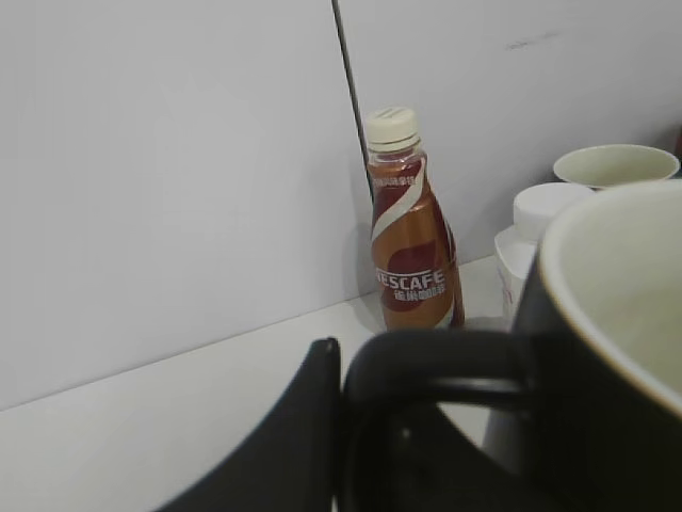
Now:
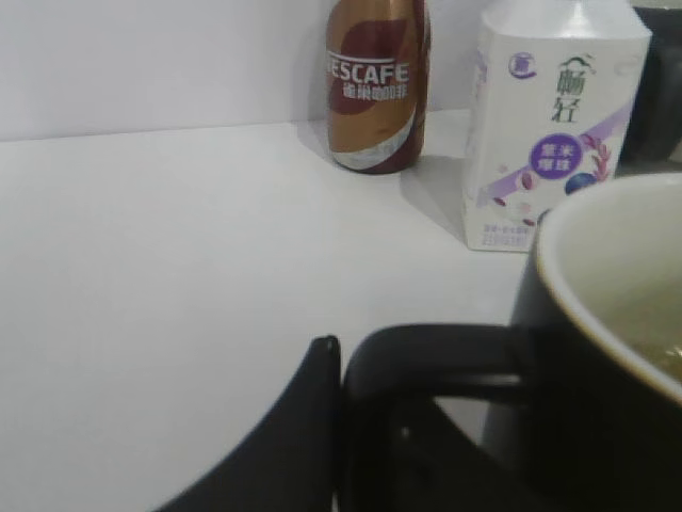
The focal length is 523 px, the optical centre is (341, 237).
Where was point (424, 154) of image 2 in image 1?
[467, 320]
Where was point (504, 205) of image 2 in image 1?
hidden
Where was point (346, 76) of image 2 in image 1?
[395, 285]
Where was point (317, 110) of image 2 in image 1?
[366, 289]
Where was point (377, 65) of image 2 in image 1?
[419, 276]
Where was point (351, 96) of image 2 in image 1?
[401, 299]
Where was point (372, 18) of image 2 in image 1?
[408, 245]
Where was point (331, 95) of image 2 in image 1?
[384, 296]
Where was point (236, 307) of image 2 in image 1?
out of view
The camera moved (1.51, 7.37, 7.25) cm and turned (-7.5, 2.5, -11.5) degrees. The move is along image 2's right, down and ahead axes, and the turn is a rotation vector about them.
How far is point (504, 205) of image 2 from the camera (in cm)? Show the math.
Match in image 1: hidden, so can't triangulate
Depth ≈ 21.9 cm
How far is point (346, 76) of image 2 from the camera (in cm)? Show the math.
Match in image 1: (395, 285)
Lens distortion: small
Without the rotation = (395, 285) rotated by (7.5, -2.5, 11.5) degrees = (368, 224)
Disparity in y = 224 − 76 = 148 px
Pixels from centre = 224 − 237 = -13 px
Depth = (focal length × move down − pixels from centre × move ahead) ÷ disparity = (523 × 7.37 − (-13) × 7.25) ÷ 148 = (3854.51 − (-94.25)) ÷ 148 = 3948.76 ÷ 148 = 26.7 cm
